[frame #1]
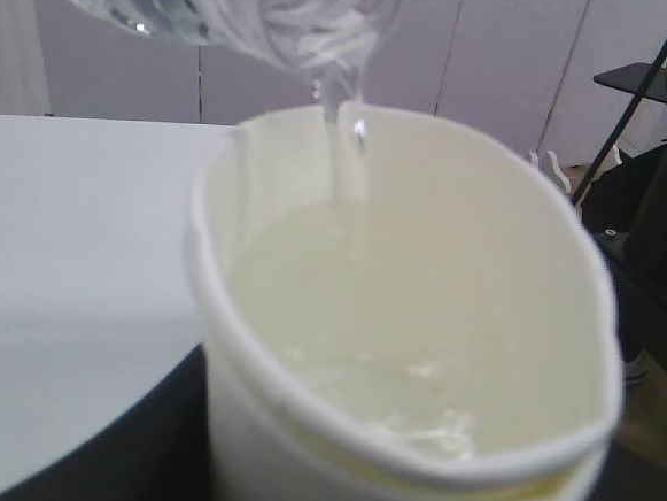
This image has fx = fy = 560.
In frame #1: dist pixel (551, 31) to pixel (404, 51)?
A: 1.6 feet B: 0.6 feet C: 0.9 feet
A: 1.6 feet
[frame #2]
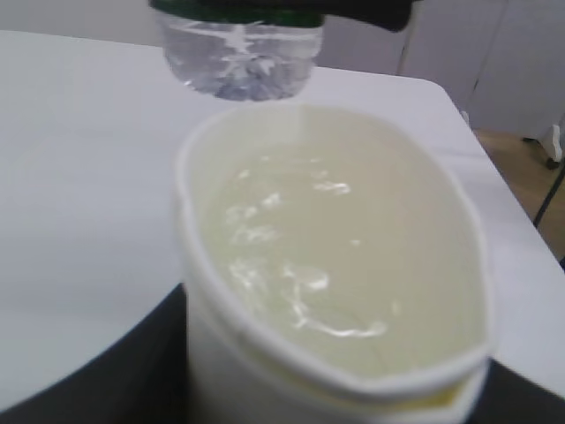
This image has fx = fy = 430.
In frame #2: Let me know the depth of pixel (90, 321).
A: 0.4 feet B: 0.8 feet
B: 0.8 feet
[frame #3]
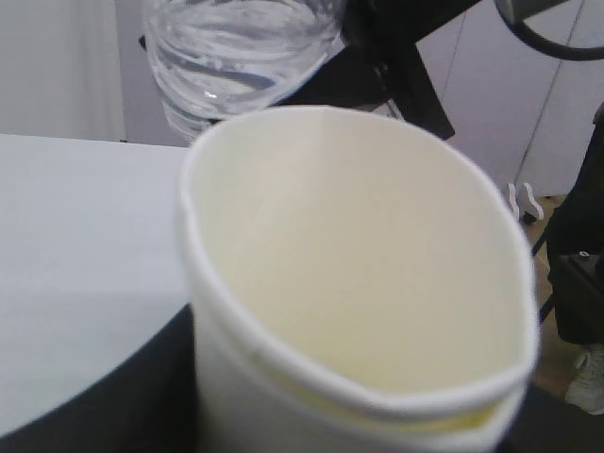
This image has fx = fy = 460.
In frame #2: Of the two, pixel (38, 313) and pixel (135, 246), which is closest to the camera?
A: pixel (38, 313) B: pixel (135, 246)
A: pixel (38, 313)
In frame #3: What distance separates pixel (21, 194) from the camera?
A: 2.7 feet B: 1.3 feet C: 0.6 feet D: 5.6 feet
B: 1.3 feet
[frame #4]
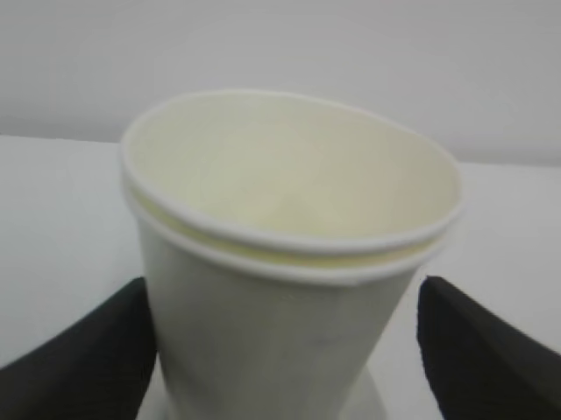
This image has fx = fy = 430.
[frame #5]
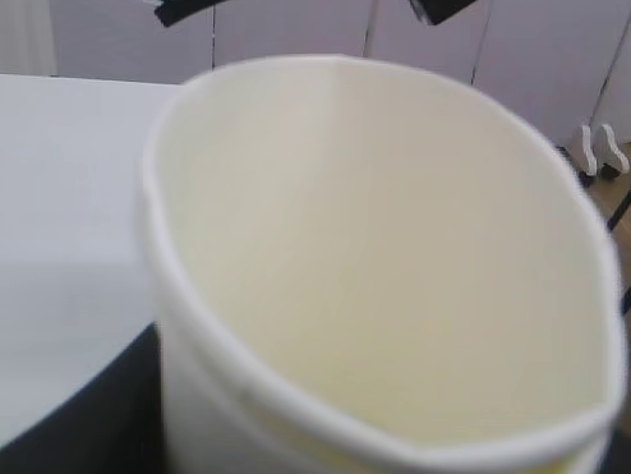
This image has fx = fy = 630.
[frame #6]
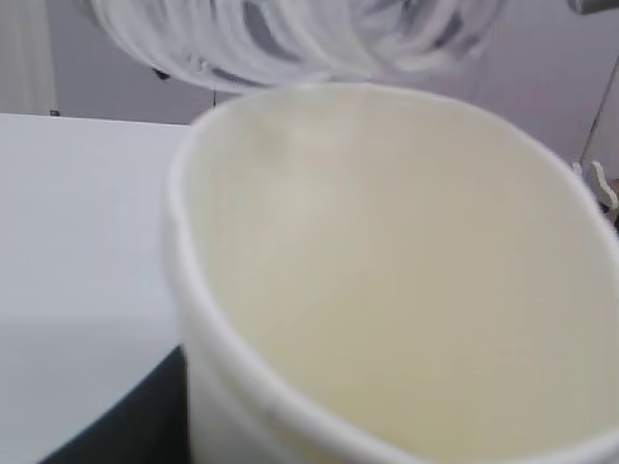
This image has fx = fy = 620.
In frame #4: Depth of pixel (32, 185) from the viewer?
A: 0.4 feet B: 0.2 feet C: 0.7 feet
C: 0.7 feet
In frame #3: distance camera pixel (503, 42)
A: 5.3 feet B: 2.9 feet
A: 5.3 feet
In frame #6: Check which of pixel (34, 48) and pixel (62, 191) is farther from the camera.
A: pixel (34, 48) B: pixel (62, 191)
A: pixel (34, 48)
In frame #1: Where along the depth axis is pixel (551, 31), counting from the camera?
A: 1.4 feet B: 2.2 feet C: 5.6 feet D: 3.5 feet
C: 5.6 feet
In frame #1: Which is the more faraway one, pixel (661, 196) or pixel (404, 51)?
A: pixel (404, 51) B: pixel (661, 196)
A: pixel (404, 51)
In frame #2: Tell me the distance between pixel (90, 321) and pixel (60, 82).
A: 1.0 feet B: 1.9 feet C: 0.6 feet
A: 1.0 feet
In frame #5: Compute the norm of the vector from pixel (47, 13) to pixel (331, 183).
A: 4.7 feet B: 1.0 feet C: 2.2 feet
A: 4.7 feet
